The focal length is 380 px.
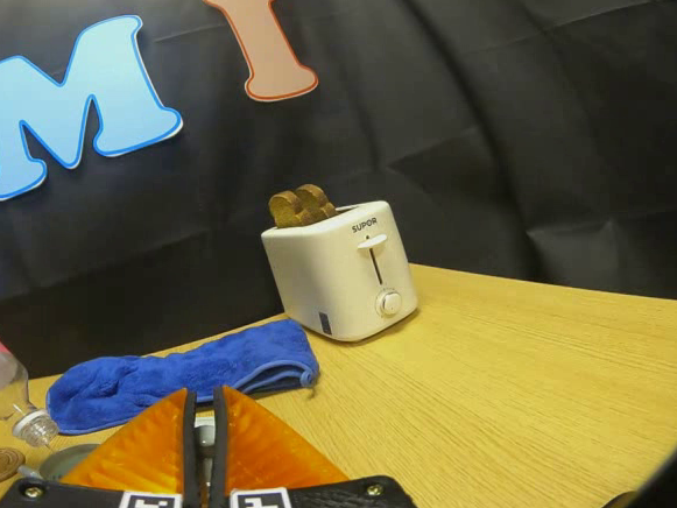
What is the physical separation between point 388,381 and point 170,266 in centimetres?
39.9

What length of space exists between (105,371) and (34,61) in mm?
655

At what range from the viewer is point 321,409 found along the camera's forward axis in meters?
0.303

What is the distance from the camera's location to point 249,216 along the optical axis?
0.600 meters

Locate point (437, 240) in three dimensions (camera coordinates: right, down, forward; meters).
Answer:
(0.198, -0.026, 0.719)

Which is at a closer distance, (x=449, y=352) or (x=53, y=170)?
(x=449, y=352)

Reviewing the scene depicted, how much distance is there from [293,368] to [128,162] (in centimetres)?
44.5

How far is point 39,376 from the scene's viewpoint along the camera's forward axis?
18.07 inches

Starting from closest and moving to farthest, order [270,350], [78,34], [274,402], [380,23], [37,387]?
[274,402] < [270,350] < [37,387] < [78,34] < [380,23]

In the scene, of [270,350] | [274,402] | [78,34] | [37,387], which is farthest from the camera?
[78,34]

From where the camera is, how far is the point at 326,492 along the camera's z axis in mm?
71

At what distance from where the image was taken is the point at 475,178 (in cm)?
68.3

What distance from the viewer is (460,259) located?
28.08 inches

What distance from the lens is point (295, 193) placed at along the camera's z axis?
494 mm

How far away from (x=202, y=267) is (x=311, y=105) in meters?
0.401

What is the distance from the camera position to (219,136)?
0.574 meters

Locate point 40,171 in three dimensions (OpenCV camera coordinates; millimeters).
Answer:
(-468, -151, 440)

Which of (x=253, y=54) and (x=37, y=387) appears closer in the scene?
(x=37, y=387)

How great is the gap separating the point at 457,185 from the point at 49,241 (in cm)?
74.1

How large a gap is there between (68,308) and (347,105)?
0.670m

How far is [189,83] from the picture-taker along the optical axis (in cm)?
55.4

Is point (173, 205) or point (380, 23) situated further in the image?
point (380, 23)

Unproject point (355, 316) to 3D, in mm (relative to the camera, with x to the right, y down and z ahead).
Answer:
(22, 79, 418)
